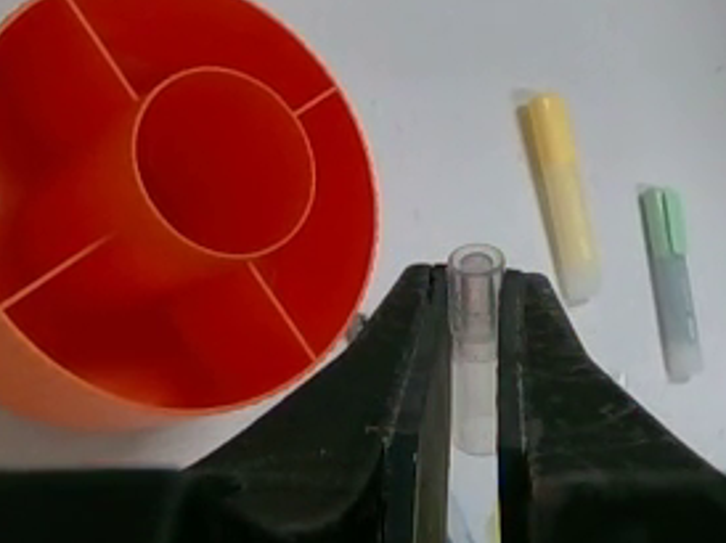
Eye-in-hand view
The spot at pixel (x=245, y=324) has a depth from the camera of 37.2 cm.
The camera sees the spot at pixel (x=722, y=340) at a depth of 65.5 cm.
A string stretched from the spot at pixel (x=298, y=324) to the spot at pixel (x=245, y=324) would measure 2.1 cm.
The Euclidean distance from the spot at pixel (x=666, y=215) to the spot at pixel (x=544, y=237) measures 10.4 cm.
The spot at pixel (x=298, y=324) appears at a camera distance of 38.4 cm.
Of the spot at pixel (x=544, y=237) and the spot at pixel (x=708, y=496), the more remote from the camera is the spot at pixel (x=544, y=237).
